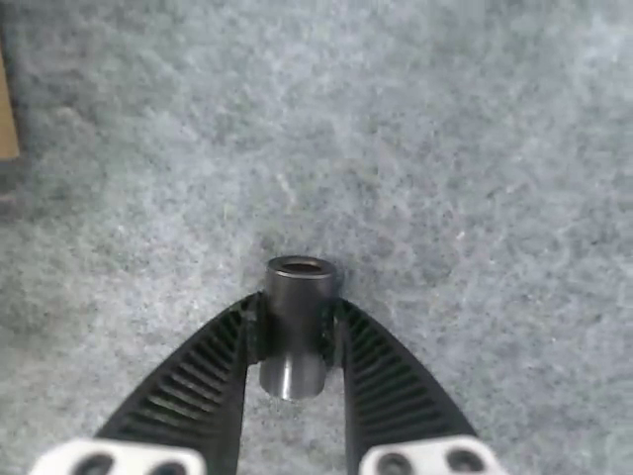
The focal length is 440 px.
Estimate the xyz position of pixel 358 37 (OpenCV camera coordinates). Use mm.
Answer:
(8, -50, 110)

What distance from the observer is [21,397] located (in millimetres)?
133

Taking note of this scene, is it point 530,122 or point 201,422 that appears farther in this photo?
point 530,122

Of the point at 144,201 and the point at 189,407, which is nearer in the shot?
the point at 189,407

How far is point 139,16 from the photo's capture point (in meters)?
0.111

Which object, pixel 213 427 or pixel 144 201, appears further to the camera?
pixel 144 201

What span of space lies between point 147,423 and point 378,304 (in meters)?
0.065

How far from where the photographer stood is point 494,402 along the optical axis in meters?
0.128

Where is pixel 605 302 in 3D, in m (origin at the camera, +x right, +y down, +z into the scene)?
(0.076, 0.017, 0.122)

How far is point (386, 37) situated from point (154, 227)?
78mm

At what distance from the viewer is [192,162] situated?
0.118 m

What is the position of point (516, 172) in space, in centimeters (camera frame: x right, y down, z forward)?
(4.9, -1.7, 11.5)

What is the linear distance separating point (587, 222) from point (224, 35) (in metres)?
0.105

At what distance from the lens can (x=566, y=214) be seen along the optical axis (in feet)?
0.384

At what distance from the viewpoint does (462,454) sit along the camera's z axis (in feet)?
0.242

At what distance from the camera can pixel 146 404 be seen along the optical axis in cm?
8.4

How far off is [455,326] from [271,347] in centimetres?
5.1

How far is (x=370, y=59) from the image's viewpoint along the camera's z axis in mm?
111

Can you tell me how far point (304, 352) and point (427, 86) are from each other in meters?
0.074

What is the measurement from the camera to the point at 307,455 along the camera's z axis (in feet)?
0.437

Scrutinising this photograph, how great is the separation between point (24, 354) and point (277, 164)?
0.307 feet
